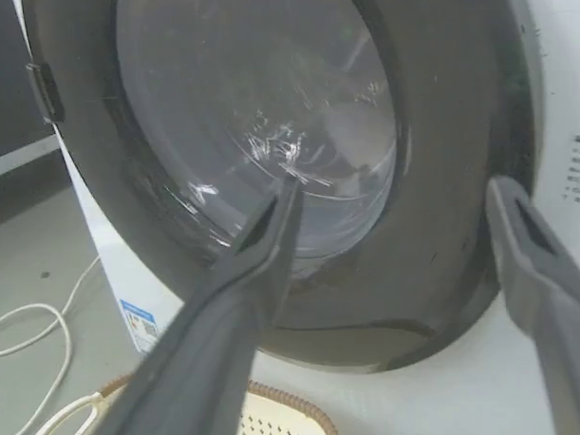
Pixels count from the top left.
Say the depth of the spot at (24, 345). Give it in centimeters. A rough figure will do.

Approximately 92cm

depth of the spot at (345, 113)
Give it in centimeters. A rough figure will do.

Approximately 40cm

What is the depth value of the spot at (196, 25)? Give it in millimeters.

Approximately 448mm

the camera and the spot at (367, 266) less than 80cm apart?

Yes

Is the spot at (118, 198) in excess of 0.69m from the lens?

No

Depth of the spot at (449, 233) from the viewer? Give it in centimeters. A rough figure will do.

Approximately 31cm

